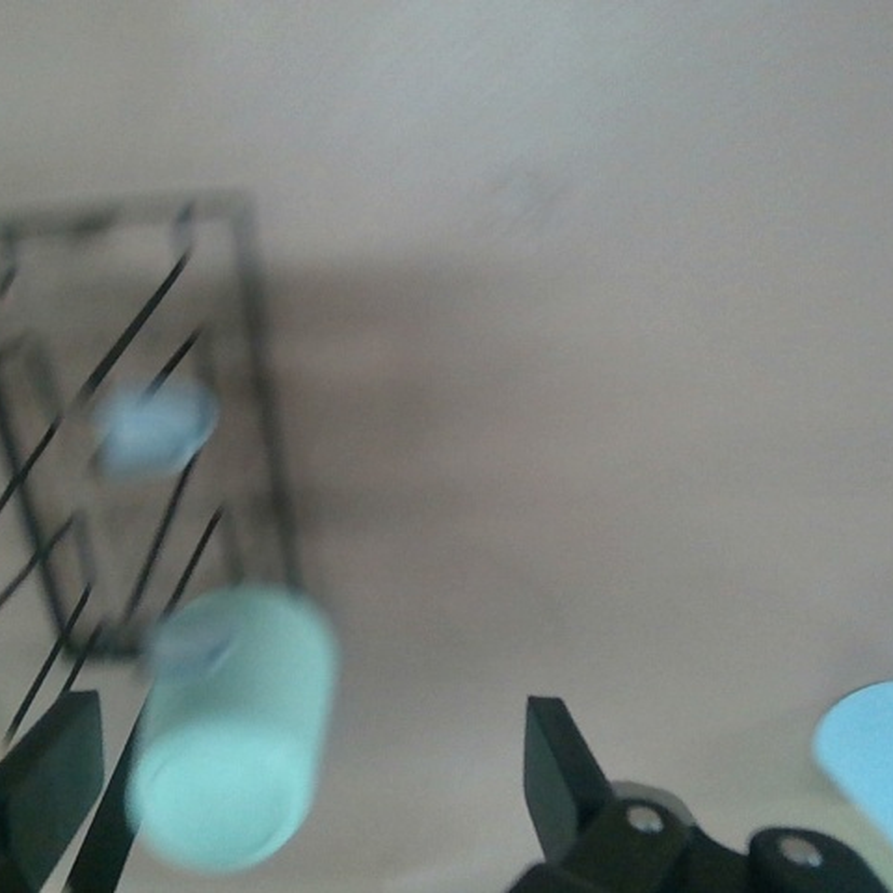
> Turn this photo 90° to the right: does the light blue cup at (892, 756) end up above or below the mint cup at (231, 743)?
Below.
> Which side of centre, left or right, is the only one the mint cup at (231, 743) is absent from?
Right.
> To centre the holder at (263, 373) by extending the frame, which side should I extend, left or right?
Left.
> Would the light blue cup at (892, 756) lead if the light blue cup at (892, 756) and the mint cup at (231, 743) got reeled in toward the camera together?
No.
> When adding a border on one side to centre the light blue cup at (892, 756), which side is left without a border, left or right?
Left.
